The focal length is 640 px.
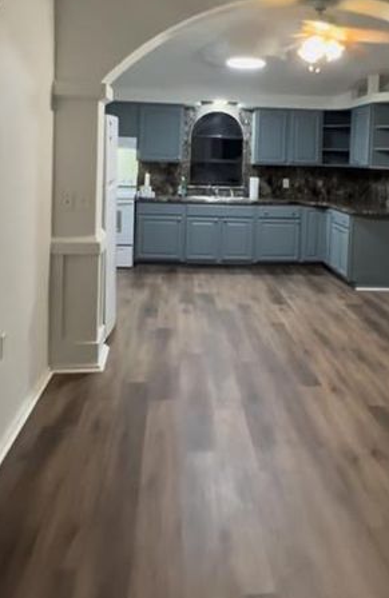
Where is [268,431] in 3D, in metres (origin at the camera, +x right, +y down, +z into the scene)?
(0.37, 0.67, 3.25)

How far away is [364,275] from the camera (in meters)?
6.93

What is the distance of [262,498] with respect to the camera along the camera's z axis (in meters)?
2.62

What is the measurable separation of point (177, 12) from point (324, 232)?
15.7 feet

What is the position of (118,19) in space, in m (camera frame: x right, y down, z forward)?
(-0.45, -1.66, 3.68)

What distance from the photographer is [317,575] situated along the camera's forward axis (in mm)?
2133

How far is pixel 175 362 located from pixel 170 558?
2.14 m

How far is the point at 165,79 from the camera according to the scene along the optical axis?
7.65 metres

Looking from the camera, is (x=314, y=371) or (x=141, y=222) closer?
(x=314, y=371)

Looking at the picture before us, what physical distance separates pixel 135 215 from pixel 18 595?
6.23 meters

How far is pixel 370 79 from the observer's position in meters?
7.11

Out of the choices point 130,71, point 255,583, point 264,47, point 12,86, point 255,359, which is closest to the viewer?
point 255,583

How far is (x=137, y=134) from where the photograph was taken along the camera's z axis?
815cm

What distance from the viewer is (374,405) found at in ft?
11.9

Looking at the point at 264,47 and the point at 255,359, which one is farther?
the point at 264,47

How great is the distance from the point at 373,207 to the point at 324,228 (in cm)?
69

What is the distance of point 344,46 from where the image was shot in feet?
17.9

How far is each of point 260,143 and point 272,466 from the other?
6095 mm

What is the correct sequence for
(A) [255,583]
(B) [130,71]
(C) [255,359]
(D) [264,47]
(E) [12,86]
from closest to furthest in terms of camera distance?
(A) [255,583], (E) [12,86], (C) [255,359], (D) [264,47], (B) [130,71]

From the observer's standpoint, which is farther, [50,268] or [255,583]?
[50,268]

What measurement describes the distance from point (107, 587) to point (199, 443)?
43.5 inches

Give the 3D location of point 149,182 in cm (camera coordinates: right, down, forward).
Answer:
(-61, -159, 856)

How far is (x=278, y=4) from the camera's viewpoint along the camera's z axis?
413 cm
